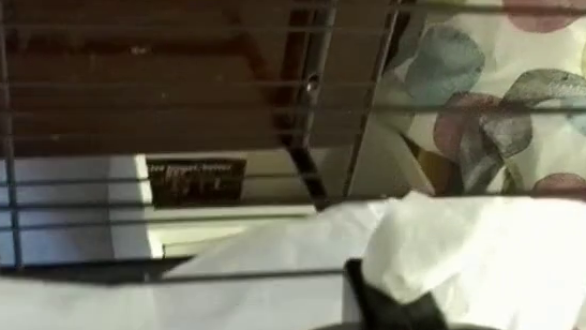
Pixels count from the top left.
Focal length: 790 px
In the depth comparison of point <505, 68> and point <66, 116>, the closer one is point <66, 116>.
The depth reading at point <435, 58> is 44.5 inches.
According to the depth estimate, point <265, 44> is 22.2 inches from the camera.
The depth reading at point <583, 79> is 45.9 inches.
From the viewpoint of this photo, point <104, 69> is 21.5 inches away.
